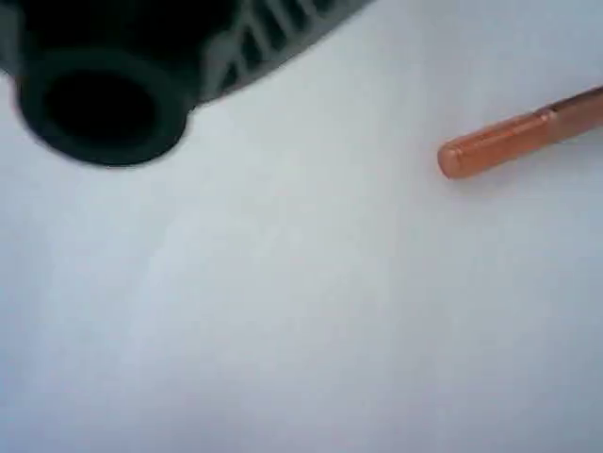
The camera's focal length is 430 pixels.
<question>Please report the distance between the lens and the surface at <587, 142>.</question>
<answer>I'd estimate 0.211m.</answer>
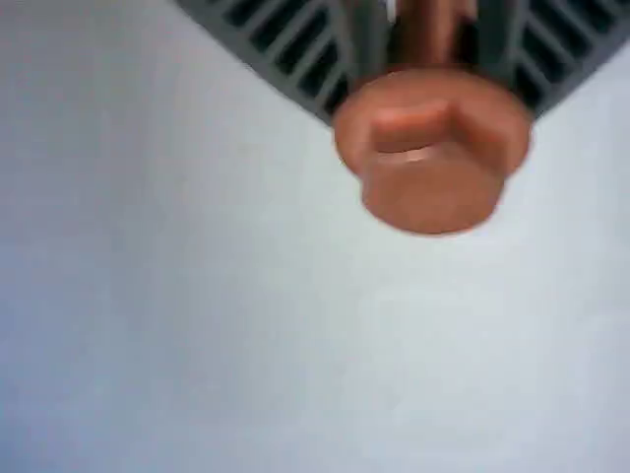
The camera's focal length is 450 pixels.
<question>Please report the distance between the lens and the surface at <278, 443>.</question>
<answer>I'd estimate 0.277m.</answer>
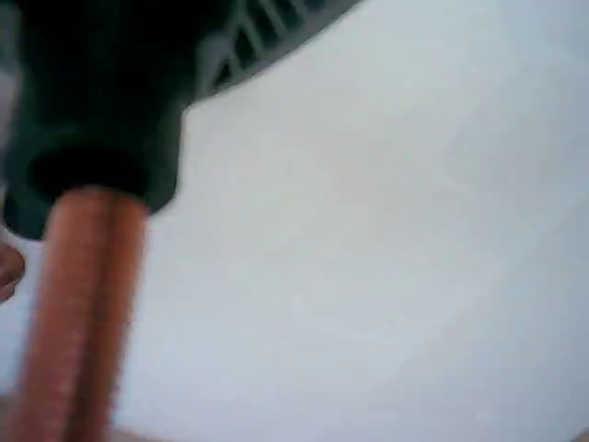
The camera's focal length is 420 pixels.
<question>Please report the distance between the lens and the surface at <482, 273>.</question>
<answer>I'd estimate 0.206m.</answer>
